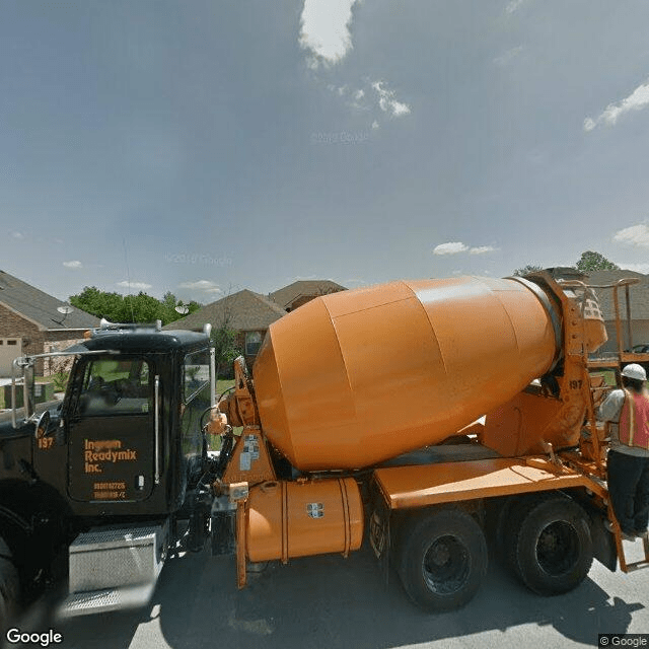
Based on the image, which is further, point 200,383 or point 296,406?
point 200,383

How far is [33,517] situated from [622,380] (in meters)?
6.19

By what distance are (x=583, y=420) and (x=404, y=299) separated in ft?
8.64

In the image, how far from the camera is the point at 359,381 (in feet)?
11.0

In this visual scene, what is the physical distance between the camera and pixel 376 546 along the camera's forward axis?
12.5 ft

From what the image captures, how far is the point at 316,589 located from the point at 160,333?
10.7 ft

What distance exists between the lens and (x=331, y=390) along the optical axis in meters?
3.36

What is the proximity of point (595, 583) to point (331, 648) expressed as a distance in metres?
3.10

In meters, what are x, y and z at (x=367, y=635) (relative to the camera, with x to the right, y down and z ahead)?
(0.40, 2.91, 3.27)

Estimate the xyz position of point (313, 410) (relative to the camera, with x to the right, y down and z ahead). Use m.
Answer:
(-0.10, 0.83, 3.39)

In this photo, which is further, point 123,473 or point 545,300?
point 545,300

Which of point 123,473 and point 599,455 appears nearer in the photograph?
point 123,473

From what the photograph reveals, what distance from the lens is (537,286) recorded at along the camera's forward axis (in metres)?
4.23

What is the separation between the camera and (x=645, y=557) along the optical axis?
388 cm

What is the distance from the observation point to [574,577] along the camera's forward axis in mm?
3754

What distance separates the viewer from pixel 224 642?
320 centimetres

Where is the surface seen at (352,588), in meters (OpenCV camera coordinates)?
(0.31, 2.91, 3.84)

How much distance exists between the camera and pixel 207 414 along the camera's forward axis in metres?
4.66

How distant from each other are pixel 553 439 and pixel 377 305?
2.81m

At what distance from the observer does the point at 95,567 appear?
318 cm

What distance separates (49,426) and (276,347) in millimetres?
2208
